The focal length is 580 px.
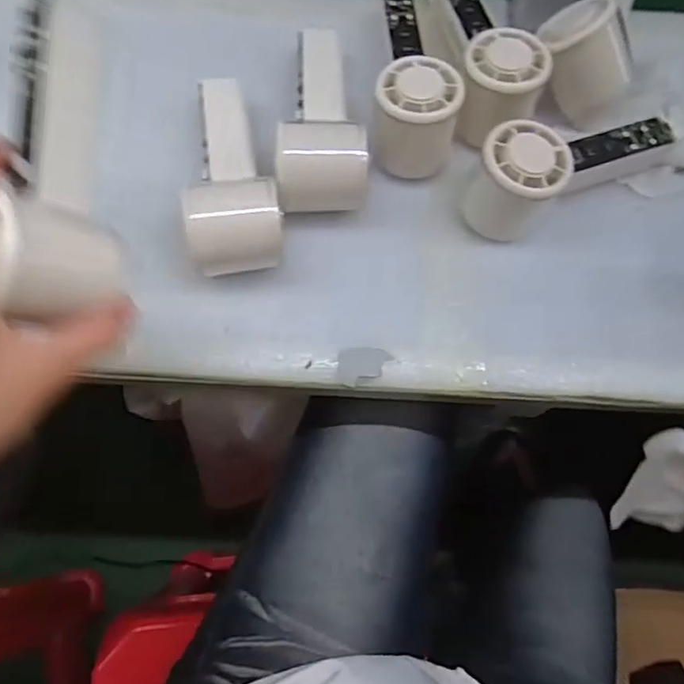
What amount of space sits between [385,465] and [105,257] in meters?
0.245

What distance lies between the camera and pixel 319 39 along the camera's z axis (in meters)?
0.435

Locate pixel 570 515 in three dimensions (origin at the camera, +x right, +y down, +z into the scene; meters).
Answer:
(0.226, 0.172, 0.567)

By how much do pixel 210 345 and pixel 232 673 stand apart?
0.218 m

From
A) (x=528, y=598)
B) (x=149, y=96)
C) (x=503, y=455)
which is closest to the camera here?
(x=149, y=96)

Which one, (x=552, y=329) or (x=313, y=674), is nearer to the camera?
(x=313, y=674)

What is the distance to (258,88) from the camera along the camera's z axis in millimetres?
440

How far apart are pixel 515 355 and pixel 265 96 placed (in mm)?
266

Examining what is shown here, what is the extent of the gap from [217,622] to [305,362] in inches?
7.85

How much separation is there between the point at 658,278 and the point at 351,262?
0.227m

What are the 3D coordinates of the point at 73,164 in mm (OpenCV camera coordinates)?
(-196, -130, 423)

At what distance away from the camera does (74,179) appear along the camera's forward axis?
16.34 inches

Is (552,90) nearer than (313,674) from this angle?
No

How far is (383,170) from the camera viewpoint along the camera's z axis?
42.3 cm

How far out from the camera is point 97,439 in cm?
97.4

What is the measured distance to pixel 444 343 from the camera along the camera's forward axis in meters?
0.381

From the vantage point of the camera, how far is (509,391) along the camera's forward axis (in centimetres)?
37.1

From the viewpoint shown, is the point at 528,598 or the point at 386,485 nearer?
the point at 386,485

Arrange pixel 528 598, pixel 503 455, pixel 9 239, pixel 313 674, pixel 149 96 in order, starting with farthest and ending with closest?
pixel 503 455 → pixel 528 598 → pixel 149 96 → pixel 313 674 → pixel 9 239

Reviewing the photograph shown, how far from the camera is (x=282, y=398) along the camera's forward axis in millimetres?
566

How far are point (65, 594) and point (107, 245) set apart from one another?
86.0 centimetres

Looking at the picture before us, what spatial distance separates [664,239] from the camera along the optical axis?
428mm

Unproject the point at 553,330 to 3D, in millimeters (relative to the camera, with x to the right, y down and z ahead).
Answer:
(145, -7, 397)
